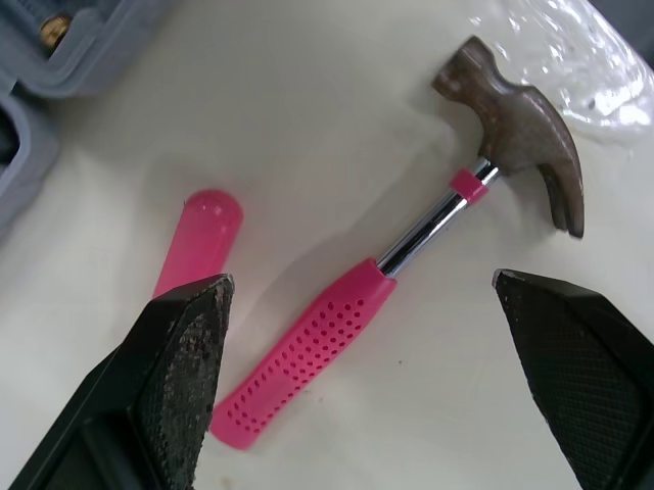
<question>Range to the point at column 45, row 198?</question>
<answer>15.5 centimetres</answer>
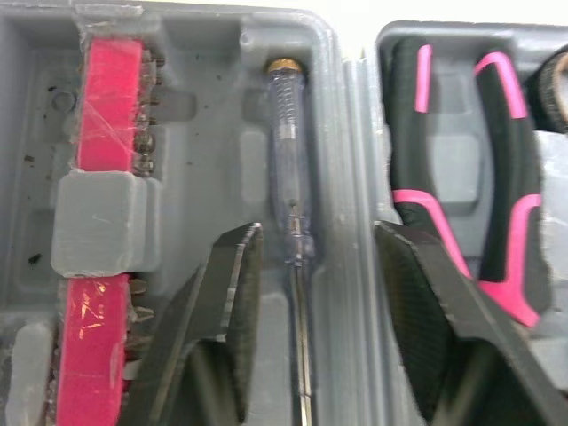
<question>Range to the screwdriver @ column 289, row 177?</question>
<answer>11.6 centimetres</answer>
